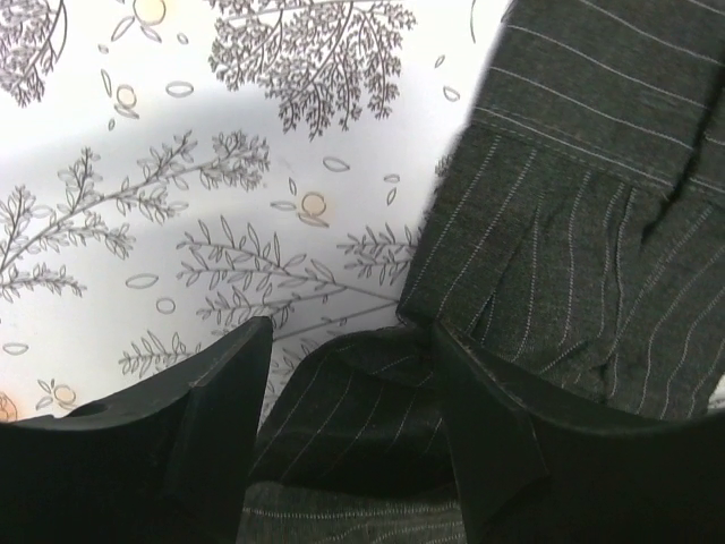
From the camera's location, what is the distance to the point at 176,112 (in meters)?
0.13

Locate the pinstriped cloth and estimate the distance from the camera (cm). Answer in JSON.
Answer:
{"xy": [363, 415], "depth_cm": 15.8}

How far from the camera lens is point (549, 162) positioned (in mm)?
133

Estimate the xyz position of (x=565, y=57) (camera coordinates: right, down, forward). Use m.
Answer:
(0.060, -0.062, 0.125)

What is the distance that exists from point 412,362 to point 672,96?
112mm

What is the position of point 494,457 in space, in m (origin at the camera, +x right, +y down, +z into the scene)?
(0.027, 0.035, 0.086)

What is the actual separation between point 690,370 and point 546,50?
0.12 m

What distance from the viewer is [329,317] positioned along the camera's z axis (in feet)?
0.50

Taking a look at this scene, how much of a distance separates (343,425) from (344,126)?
0.10m

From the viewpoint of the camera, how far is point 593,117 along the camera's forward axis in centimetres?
13.0

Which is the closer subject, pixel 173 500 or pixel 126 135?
pixel 173 500

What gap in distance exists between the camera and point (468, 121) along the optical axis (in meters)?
0.13

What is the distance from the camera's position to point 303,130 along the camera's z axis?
0.439 feet

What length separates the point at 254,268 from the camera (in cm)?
14.7

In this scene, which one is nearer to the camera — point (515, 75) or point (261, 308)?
point (515, 75)

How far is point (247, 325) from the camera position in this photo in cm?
13.7

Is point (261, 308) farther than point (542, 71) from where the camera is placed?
Yes

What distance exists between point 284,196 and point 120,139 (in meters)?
0.05
